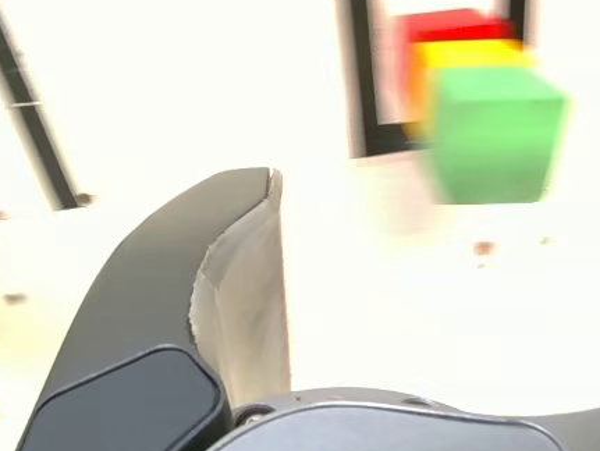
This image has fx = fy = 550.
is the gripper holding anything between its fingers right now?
no, there's nothing against the finger you can see, so it looks empty.

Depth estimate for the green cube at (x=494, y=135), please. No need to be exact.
About 187 mm.

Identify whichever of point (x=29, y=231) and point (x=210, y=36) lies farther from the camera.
Point (x=29, y=231), I'd say.

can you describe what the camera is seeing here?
a grey gripper finger curves up from the bottom left over a very bright, washed-out white surface. at the upper right there are blurry red, yellow and green blocks bunched together by a black outline. another black strip runs along the upper left, and a few small brownish spots are scattered on the surface.

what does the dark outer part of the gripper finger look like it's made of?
it looks like matte grey plastic.

